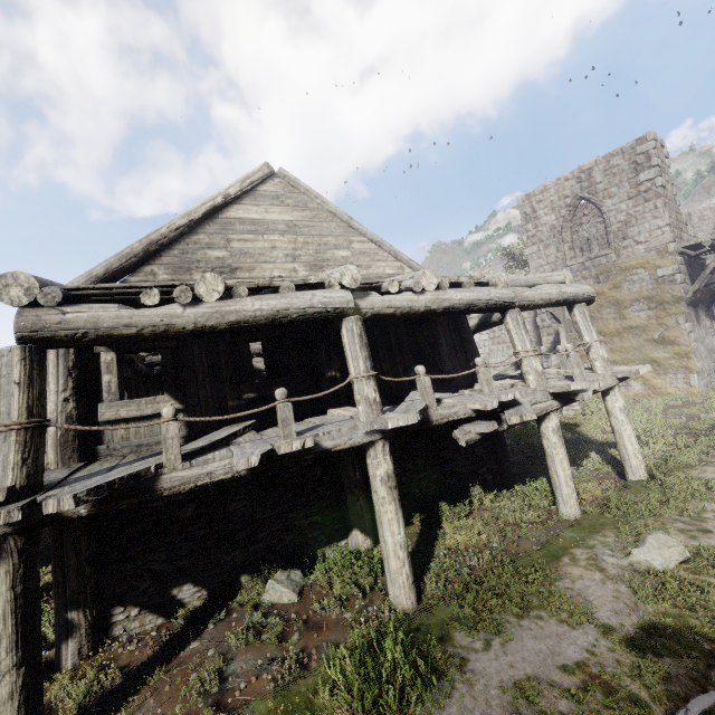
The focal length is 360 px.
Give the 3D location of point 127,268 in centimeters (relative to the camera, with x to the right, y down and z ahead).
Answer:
(-460, -178, 716)

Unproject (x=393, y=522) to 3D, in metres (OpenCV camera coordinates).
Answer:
(0.57, 2.58, 5.60)

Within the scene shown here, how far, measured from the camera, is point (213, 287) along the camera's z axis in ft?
17.7

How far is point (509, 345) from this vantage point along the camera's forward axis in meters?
22.5

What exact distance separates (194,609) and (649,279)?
64.8 ft

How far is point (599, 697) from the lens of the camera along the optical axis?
11.2 ft

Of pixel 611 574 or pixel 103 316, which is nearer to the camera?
pixel 103 316

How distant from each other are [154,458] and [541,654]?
5.30m

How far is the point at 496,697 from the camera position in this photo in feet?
11.9

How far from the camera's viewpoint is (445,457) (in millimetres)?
8977

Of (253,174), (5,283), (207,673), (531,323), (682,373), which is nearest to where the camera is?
(5,283)

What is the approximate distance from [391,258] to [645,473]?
26.6 ft

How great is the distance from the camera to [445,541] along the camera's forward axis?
7.29 m

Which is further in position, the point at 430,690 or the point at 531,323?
the point at 531,323

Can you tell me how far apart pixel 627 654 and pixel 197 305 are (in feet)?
22.3

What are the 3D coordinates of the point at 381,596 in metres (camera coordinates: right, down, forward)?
(0.39, 3.90, 5.85)

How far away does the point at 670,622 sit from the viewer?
4.20m

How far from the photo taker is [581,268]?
58.0 ft

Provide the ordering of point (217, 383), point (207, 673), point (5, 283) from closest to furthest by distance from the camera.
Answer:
point (5, 283) < point (207, 673) < point (217, 383)

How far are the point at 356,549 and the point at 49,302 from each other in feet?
20.1

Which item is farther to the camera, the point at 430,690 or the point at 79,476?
the point at 79,476

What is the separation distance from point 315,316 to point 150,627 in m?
5.89

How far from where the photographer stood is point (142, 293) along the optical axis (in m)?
5.07
